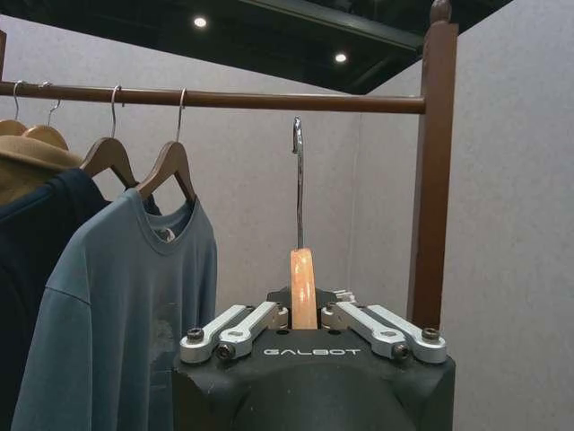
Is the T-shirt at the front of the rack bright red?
No, the T-shirt at the front of the rack is a greyish blue.
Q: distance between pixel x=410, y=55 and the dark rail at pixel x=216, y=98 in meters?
4.41 meters
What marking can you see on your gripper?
The word "GALBOT" is printed on it in light letters.
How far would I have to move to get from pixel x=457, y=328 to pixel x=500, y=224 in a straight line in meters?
0.48 meters
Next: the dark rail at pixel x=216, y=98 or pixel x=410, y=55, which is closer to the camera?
the dark rail at pixel x=216, y=98
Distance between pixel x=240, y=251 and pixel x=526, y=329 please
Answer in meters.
1.54 meters
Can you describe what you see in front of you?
A black and silver gripper holds a wooden hanger with a metal hook upright near a brown clothes rack, where several garments hang on the left against a pale wall.
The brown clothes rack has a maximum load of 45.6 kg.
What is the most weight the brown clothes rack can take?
The brown clothes rack can take at most 45.6 kg.
